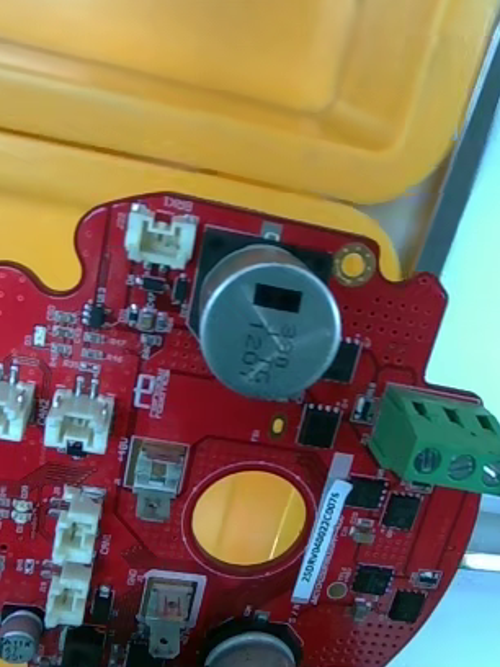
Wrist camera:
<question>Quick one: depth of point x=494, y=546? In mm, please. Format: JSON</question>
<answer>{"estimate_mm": 316}</answer>
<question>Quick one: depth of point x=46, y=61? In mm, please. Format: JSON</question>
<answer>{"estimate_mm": 222}</answer>
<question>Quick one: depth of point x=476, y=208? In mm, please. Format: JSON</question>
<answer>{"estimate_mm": 265}</answer>
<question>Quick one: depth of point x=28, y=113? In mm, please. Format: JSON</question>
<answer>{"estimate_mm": 172}</answer>
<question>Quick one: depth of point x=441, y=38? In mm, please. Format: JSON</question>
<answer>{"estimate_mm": 179}</answer>
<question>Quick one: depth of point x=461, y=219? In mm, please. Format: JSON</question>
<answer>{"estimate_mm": 266}</answer>
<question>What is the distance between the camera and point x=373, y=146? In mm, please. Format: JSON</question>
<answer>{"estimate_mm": 192}</answer>
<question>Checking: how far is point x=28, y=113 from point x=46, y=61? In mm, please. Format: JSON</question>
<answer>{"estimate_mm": 60}</answer>
